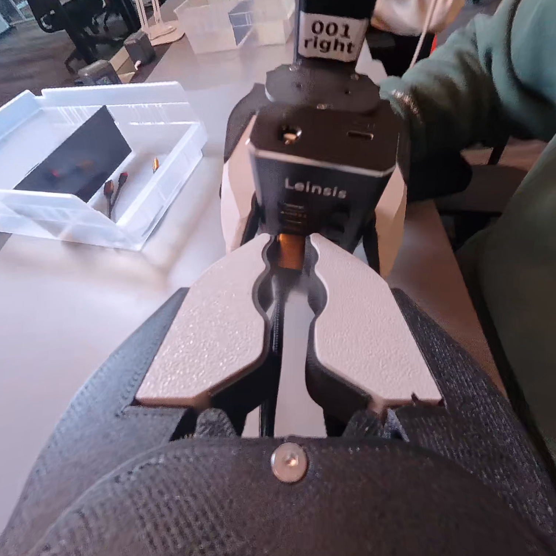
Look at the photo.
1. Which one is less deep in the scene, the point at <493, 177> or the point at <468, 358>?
The point at <468, 358>
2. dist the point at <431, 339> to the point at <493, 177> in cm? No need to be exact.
46 cm
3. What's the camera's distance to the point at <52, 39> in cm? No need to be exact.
384 cm
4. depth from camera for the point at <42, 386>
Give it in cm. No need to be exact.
30 cm
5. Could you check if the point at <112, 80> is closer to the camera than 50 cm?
No
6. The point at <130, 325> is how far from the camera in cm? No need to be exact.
31 cm
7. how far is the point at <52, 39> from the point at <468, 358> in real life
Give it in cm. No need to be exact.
577 cm
